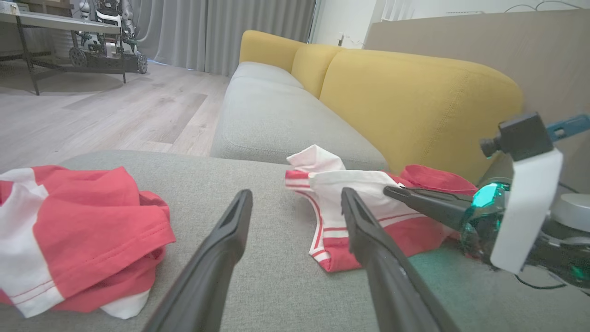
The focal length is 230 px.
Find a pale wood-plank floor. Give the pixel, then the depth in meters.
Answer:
(115,110), 1.397 meters

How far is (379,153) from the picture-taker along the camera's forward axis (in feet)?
2.546

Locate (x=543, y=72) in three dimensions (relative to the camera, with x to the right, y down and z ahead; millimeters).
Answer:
(746, -312, 631)

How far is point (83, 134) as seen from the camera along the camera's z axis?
107.0cm

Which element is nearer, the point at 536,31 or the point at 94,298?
the point at 94,298

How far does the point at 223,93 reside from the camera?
7.749ft

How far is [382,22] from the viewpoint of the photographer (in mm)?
1512

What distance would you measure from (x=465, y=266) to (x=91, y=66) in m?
2.992

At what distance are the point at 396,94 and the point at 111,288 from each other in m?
0.898

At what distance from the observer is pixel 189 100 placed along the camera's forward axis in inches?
75.62

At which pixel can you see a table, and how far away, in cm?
(59,20), 125.2 cm

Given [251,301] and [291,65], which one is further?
[291,65]

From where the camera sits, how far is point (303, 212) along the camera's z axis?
0.319 metres

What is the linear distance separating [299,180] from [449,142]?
1.916ft

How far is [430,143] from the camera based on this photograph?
0.664m

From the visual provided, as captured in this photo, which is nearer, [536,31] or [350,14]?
[536,31]

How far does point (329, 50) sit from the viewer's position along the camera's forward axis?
1605 mm

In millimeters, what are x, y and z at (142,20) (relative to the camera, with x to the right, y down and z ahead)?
(-1987, -2029, 2826)

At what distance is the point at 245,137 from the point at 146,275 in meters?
0.478
